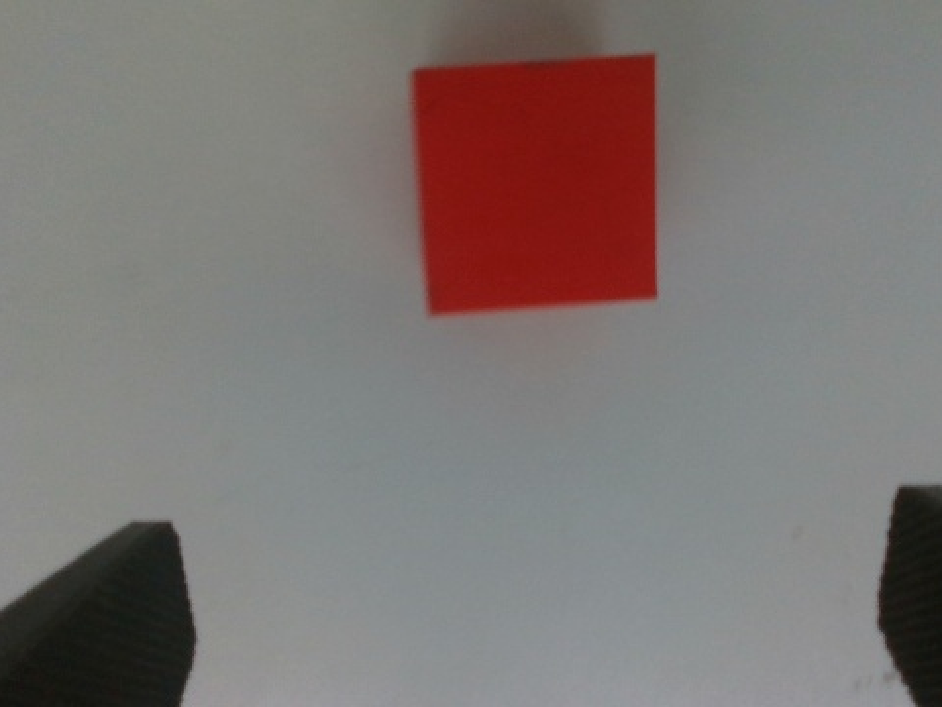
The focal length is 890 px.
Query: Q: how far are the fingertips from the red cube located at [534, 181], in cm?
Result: ~8.9 cm
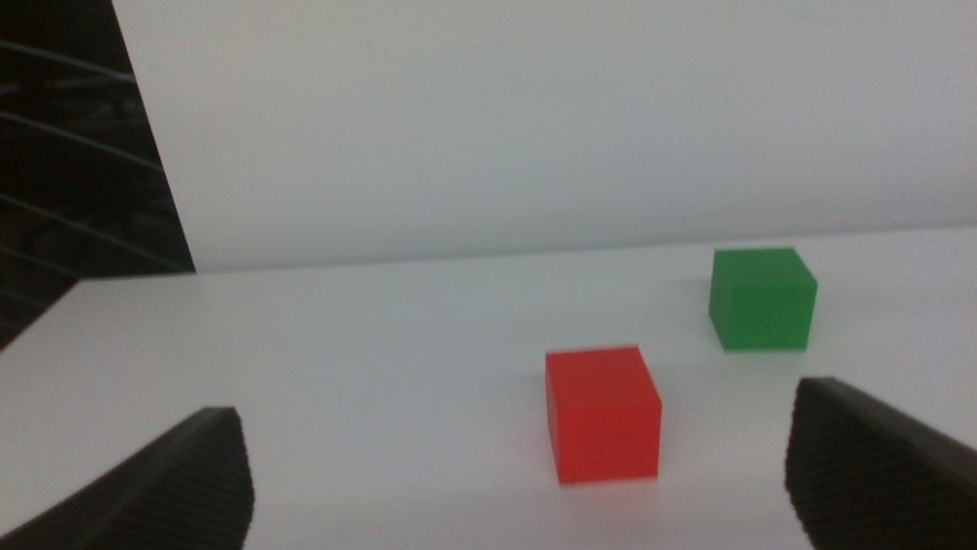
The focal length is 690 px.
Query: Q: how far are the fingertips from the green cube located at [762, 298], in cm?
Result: ~35.3 cm
